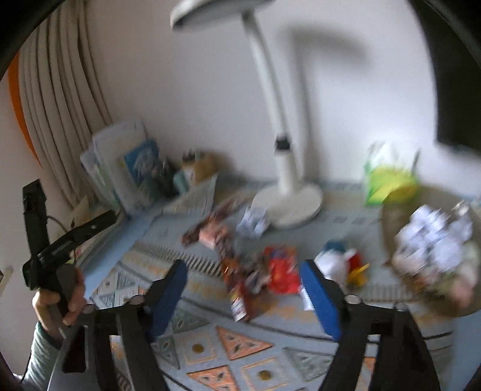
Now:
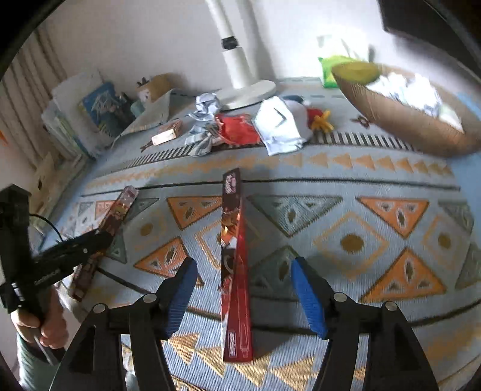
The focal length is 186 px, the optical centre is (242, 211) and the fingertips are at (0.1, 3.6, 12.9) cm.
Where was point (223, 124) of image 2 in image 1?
[272, 267]
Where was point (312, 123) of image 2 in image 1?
[350, 273]
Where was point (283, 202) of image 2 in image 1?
[310, 357]
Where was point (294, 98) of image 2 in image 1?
[337, 246]
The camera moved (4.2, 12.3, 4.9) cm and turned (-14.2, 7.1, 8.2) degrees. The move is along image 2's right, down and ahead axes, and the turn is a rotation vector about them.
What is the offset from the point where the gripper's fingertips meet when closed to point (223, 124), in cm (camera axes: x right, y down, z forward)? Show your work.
Match in image 1: (272, 267)
Lens distortion: too large to triangulate
Depth by eye ≈ 21.8 cm
Right of the camera ≈ -2.4 cm
Down from the camera ≈ -11.1 cm
From the fingertips = (right, down, depth) − fingertips = (-2.4, -11.1, 21.8) − (0.1, 3.6, 12.9) = (-2.5, -14.7, 8.9) cm
Between the fingers? no
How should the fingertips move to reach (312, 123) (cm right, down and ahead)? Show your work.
Match in image 1: (350, 273)
Lens distortion: too large to triangulate
Depth by eye ≈ 20.2 cm
Right of the camera ≈ 8.9 cm
Down from the camera ≈ -11.1 cm
From the fingertips = (right, down, depth) − fingertips = (8.9, -11.1, 20.2) − (0.1, 3.6, 12.9) = (8.8, -14.7, 7.3) cm
Between the fingers? no
